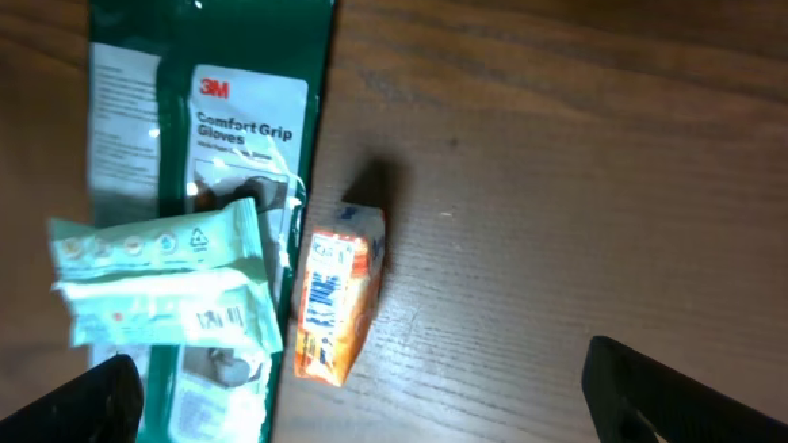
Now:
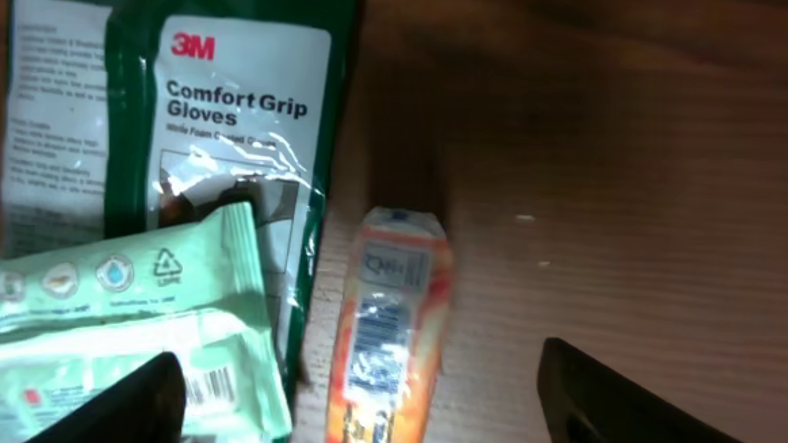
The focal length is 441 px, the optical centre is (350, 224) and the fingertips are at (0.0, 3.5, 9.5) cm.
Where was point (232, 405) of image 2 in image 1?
[242, 329]
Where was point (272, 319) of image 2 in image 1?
[269, 274]
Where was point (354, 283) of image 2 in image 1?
[309, 260]
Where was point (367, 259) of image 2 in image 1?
[316, 246]
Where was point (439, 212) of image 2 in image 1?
[385, 207]
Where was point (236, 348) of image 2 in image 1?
[244, 294]
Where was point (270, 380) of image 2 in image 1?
[267, 315]
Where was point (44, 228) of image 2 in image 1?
[118, 206]
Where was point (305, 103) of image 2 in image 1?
[290, 130]
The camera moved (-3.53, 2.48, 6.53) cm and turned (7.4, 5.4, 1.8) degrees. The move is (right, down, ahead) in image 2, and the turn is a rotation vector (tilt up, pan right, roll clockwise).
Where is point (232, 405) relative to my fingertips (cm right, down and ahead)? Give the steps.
Match in image 1: (242, 329)
Lens distortion: small
Corrected for the turn = (242, 329) rotated by (-7.4, -5.4, -1.8) degrees = (196, 400)
Shift in x = 196 - 232 = -36 px
Pixels from centre = 196 - 350 = -154 px
Depth = (focal length * move right - pixels from centre * move ahead) / shift = (441 * (-3.53) - (-154) * 6.53) / (-36) = (-1556.73 - (-1005.62)) / (-36) = -551.11 / (-36) = 15.3 cm
Right of the camera = (x - centre x) * depth / focal length = (232 - 350) * 15.3 / 441 = -4.1 cm
Down from the camera = (y - centre y) * depth / focal length = (405 - 224) * 15.3 / 441 = 6.3 cm
From the fingertips = (right, down, depth) - fingertips = (-4.1, 6.3, 15.3) - (0.0, 3.5, 9.5) = (-4.1, 2.8, 5.8) cm
Between the fingers? no
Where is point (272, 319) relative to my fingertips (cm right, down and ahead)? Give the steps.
Match in image 1: (269, 274)
Lens distortion: small
Corrected for the turn = (269, 274) rotated by (-7.4, -5.4, -1.8) degrees = (225, 338)
Shift in x = 225 - 272 = -47 px
Pixels from centre = 225 - 350 = -125 px
Depth = (focal length * move right - pixels from centre * move ahead) / shift = (441 * (-3.53) - (-125) * 6.53) / (-47) = (-1556.73 - (-816.25)) / (-47) = -740.48 / (-47) = 15.8 cm
Right of the camera = (x - centre x) * depth / focal length = (272 - 350) * 15.8 / 441 = -2.8 cm
Down from the camera = (y - centre y) * depth / focal length = (319 - 224) * 15.8 / 441 = 3.4 cm
From the fingertips = (right, down, depth) - fingertips = (-2.8, 3.4, 15.8) - (0.0, 3.5, 9.5) = (-2.8, -0.1, 6.3) cm
Between the fingers? no
